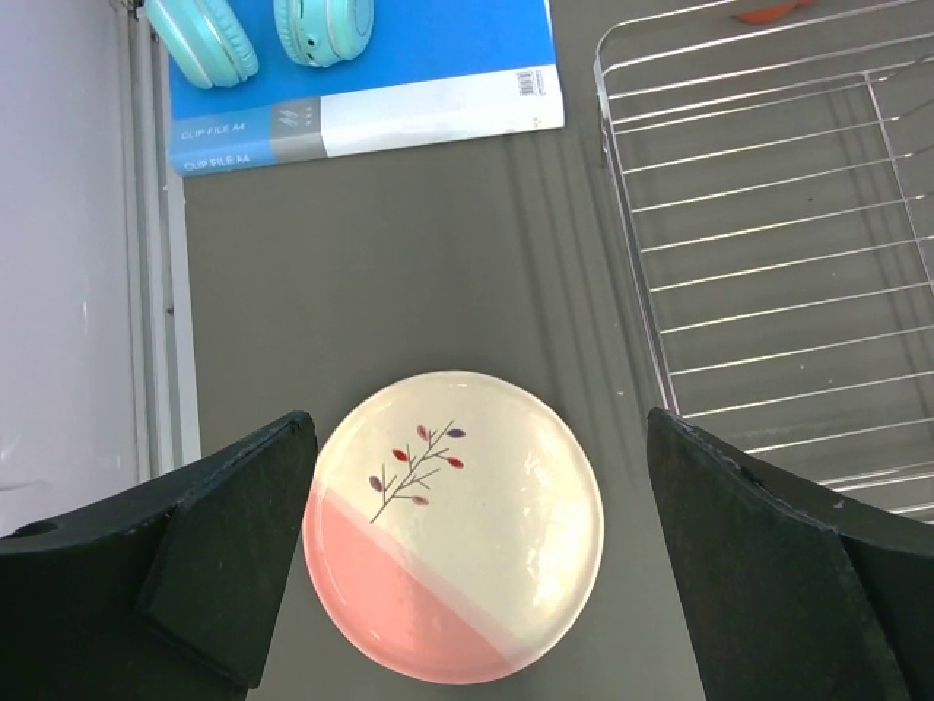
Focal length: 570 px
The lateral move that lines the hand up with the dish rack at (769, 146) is 221 mm right.
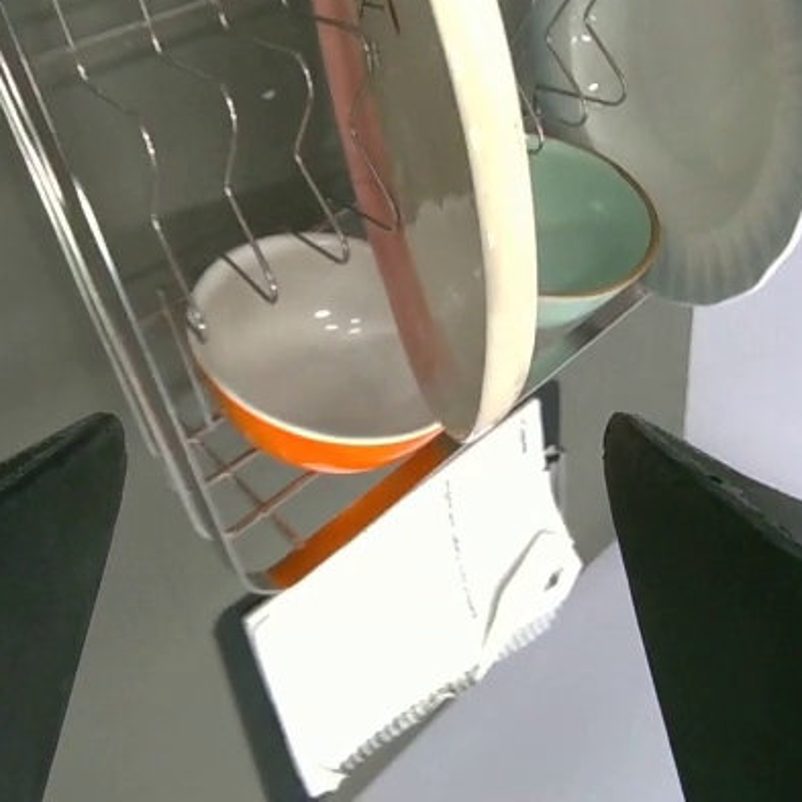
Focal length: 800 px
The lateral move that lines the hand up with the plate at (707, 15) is 132 mm right.
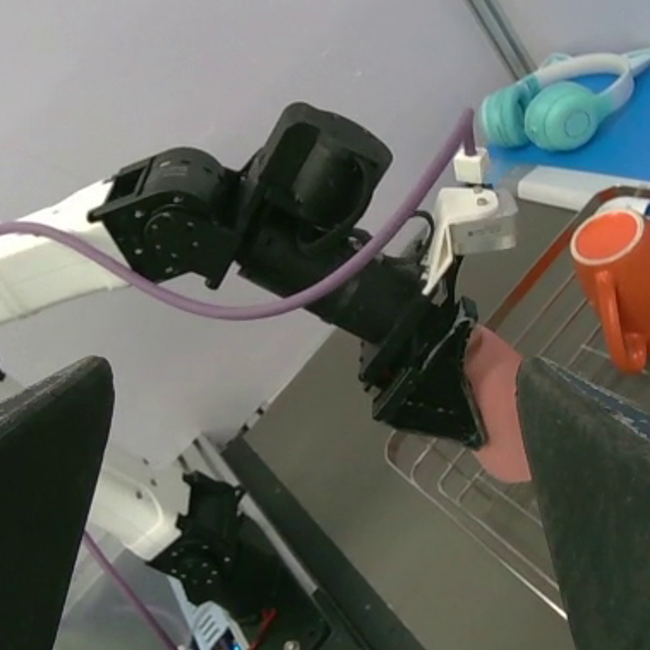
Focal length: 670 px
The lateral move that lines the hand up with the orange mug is 244 mm right.
